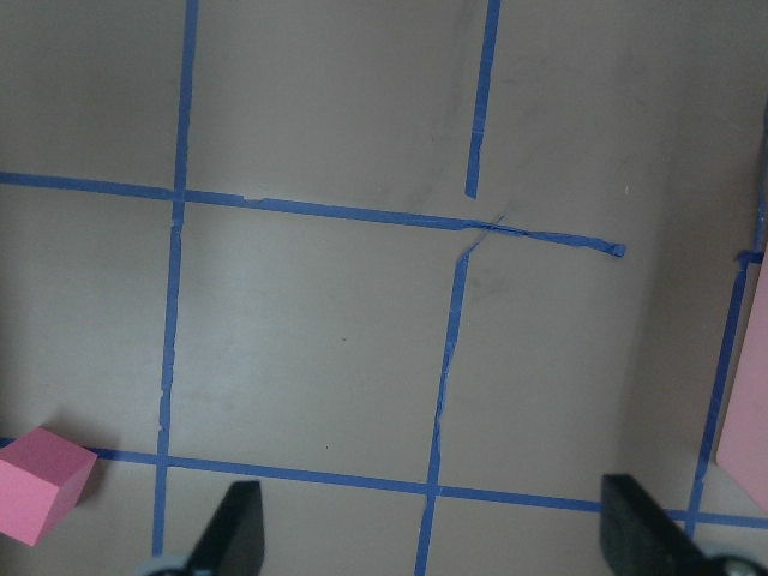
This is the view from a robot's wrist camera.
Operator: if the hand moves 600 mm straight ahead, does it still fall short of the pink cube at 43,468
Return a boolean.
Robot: False
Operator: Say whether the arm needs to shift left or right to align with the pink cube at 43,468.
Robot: Should be left.
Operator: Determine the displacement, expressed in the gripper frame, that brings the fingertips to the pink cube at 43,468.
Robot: Shift 293 mm left, 118 mm down and 278 mm forward.
